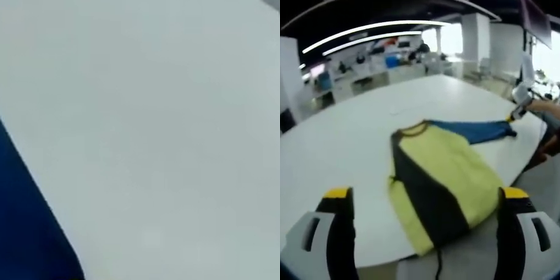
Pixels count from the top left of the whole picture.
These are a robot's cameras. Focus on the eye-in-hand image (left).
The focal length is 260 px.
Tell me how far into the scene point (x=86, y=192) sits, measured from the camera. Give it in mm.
Around 154mm.
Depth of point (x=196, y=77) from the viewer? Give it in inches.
Approximately 10.6in.
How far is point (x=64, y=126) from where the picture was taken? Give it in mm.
178mm or so.
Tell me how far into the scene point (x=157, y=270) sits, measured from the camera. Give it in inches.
Somewhere near 5.5in.
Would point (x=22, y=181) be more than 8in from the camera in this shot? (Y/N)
N
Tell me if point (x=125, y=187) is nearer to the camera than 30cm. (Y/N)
Y
